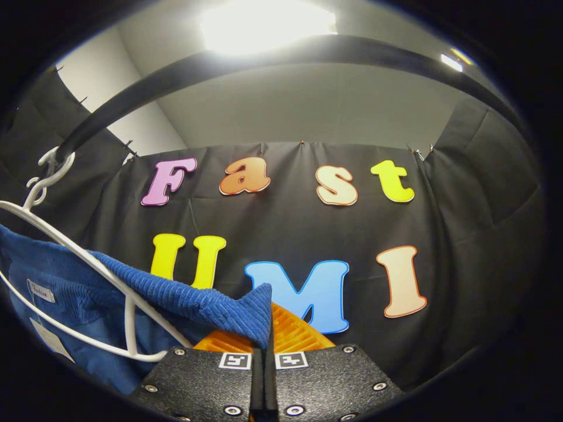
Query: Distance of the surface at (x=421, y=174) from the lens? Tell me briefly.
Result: It's roughly 75.2 cm from the lens.
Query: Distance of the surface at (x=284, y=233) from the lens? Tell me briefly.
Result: It's roughly 64.9 cm from the lens.
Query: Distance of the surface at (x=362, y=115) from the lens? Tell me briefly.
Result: It's roughly 195.1 cm from the lens.
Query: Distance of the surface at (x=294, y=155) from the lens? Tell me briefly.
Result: It's roughly 86.8 cm from the lens.
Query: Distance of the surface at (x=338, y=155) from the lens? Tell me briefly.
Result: It's roughly 87.3 cm from the lens.
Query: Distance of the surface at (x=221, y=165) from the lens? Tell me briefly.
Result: It's roughly 85.1 cm from the lens.
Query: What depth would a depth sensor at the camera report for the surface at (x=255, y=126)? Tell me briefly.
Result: The surface at (x=255, y=126) sits about 231.3 cm away.
